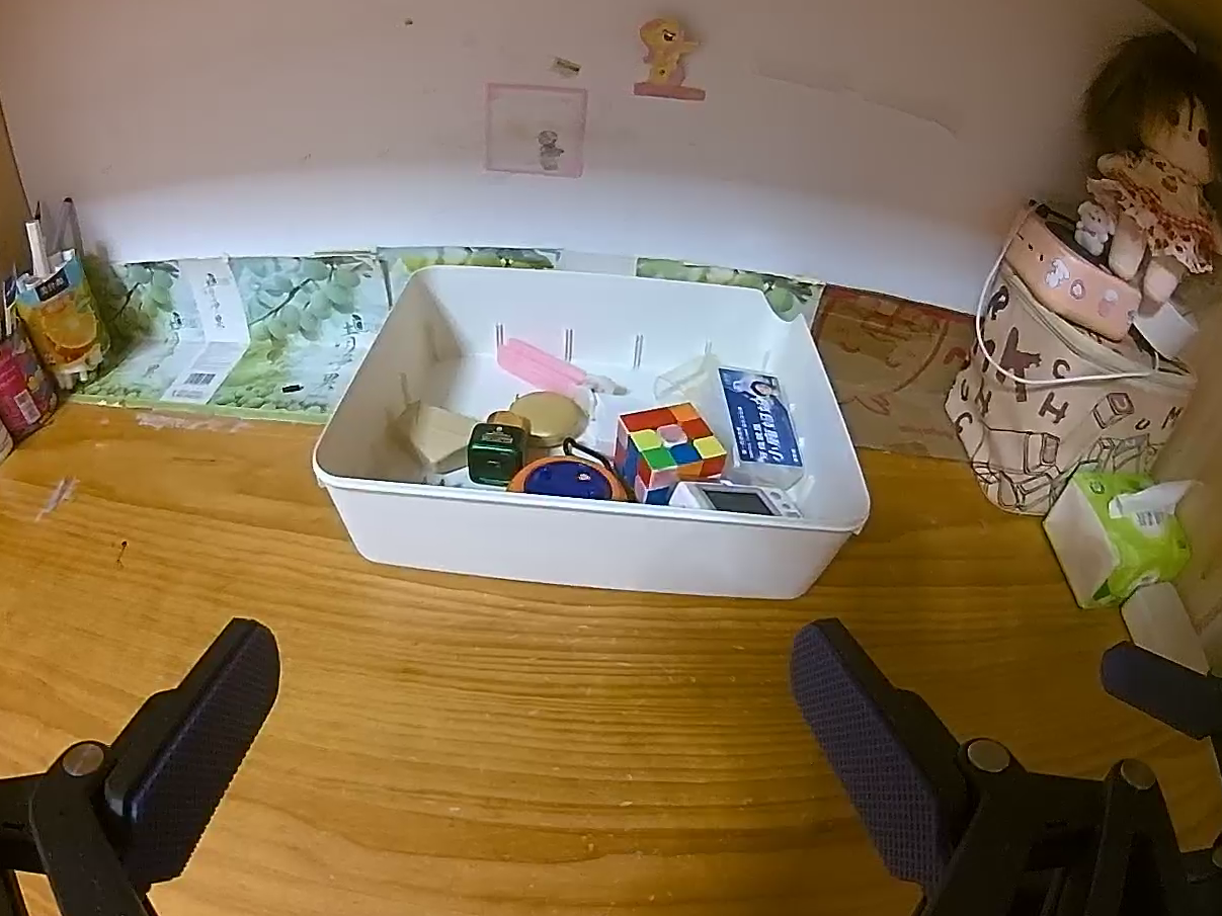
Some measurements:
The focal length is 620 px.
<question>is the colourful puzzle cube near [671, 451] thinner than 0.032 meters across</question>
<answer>Nope.</answer>
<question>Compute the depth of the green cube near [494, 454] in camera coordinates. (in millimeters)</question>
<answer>Approx. 406 millimeters.</answer>
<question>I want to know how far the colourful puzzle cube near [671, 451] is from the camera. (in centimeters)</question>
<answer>Approx. 37.7 centimeters.</answer>
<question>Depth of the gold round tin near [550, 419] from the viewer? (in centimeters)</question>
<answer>Approx. 45.7 centimeters.</answer>
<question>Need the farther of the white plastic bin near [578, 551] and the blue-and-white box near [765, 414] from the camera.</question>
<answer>The blue-and-white box.</answer>
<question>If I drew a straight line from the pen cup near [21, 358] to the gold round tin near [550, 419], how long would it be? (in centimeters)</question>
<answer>Approx. 50.8 centimeters.</answer>
